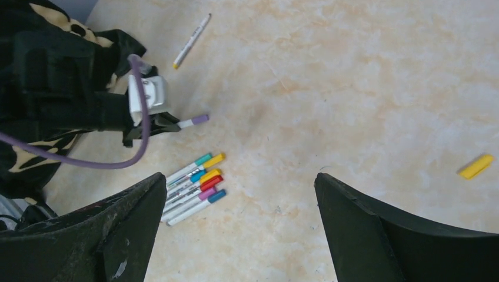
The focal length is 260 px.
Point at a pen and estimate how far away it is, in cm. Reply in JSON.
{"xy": [219, 195], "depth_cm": 42.7}
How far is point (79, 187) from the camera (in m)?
0.541
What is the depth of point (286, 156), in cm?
41.2
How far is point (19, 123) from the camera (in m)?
0.281
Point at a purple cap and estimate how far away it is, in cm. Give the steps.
Location: (203, 196)
Edges: (199, 198), (215, 188)
Apparent size = sqrt((215 - 199)^2 + (198 - 188)^2) = 19 px
Physical size ≈ 3.3 cm
Distance = focal length * physical size / apparent size = 260 * 3.3 / 19 = 45.2 cm
